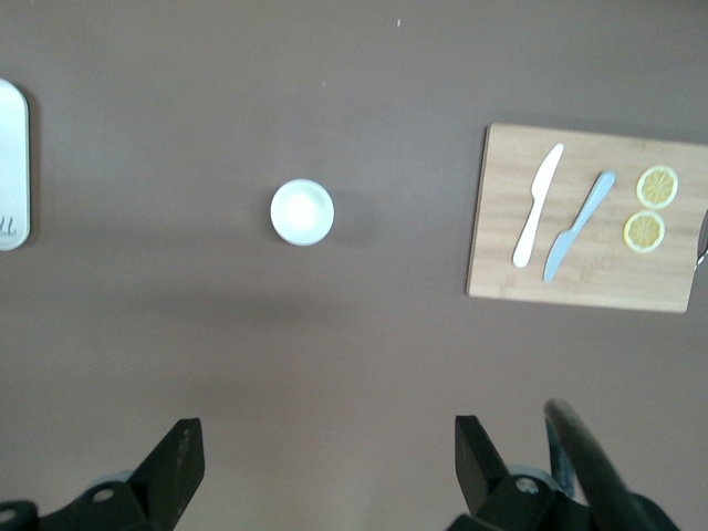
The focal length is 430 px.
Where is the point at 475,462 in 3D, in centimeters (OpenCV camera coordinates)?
(3.4, 5.6, 12.2)

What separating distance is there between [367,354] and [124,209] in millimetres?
400

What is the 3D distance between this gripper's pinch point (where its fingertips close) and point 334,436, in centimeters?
52.3

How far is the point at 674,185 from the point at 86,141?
2.655 ft

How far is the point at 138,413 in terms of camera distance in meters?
0.632

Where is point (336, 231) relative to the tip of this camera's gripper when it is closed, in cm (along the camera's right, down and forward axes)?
(-1.7, -11.0, 44.0)

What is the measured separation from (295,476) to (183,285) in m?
0.336

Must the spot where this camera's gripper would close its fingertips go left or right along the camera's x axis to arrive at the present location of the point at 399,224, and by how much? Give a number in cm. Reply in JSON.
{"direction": "right", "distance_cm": 7.2}

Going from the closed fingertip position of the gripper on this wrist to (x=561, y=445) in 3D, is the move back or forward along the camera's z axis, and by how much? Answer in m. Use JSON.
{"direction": "back", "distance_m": 0.051}

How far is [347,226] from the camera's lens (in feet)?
1.978

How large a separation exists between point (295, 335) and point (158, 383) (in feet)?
0.706

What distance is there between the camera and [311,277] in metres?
0.612

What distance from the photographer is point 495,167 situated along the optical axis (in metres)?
0.582

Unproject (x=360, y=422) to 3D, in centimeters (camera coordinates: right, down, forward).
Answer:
(0.6, 23.4, 64.6)

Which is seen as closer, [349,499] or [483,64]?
[483,64]

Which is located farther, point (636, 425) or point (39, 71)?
point (636, 425)

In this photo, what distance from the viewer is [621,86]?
58.4 cm

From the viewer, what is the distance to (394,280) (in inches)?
24.26

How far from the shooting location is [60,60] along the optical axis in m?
0.558

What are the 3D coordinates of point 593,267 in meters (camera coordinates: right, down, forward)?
(0.338, 0.000, 0.606)

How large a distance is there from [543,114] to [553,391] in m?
0.406

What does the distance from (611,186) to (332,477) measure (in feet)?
1.933

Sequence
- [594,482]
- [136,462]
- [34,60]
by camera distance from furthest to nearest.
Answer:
[136,462] → [34,60] → [594,482]

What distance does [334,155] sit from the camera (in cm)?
58.8

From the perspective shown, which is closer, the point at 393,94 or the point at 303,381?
the point at 393,94

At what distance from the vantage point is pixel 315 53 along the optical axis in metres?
0.566

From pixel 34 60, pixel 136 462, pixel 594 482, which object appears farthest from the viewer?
pixel 136 462
